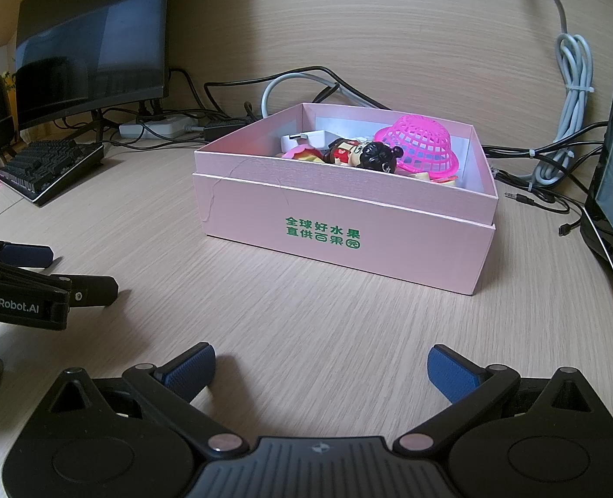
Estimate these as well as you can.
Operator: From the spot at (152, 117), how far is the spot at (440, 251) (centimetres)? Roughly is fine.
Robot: My estimate is 53 centimeters.
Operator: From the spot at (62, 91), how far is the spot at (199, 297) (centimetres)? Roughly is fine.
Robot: My estimate is 58 centimeters.
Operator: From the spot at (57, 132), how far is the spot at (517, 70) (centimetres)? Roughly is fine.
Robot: My estimate is 94 centimeters.
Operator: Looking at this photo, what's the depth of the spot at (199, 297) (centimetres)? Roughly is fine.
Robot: Somewhere near 19 centimeters.
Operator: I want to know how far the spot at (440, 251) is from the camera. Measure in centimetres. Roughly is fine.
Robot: Close to 17 centimeters.
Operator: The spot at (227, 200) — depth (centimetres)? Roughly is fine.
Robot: I'd estimate 22 centimeters.
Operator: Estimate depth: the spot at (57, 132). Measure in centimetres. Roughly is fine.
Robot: It's roughly 64 centimeters from the lens.
